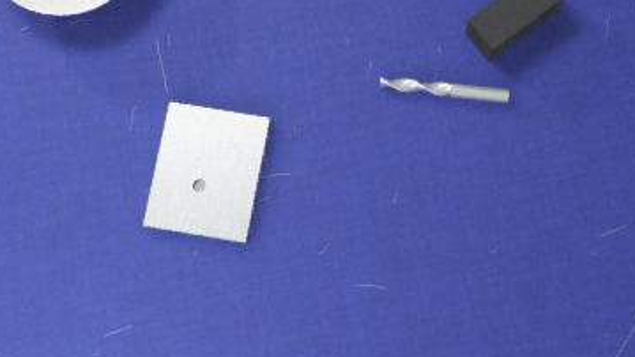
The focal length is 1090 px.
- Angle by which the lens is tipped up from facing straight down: 9 degrees
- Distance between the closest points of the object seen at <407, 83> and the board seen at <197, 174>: 72 mm
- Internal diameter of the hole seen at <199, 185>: 8 mm
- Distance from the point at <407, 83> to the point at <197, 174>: 143 mm
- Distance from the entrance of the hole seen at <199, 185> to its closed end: 7 mm
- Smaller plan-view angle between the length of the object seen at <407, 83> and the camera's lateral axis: 7 degrees
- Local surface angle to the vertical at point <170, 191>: 90 degrees
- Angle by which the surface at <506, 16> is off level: 0 degrees
